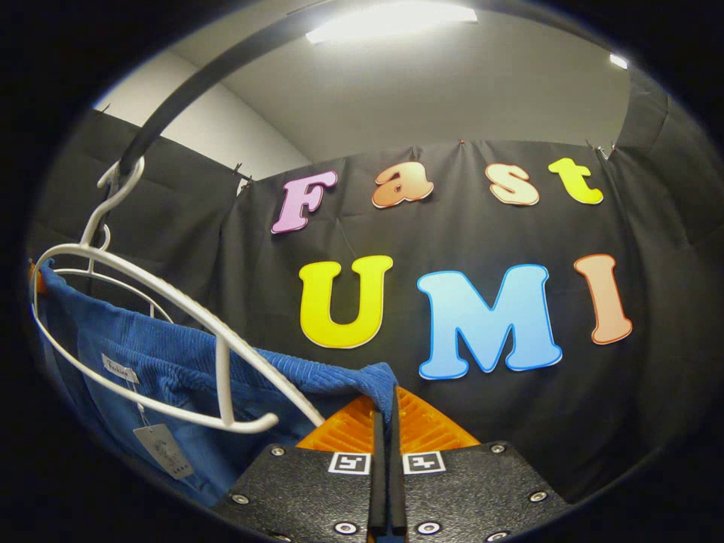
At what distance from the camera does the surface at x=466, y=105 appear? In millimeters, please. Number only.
1525
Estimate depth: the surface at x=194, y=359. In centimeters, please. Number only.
15
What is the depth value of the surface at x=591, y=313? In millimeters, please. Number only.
396
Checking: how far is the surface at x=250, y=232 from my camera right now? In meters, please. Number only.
0.96
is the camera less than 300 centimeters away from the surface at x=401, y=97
Yes
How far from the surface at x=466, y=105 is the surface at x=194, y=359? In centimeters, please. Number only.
247
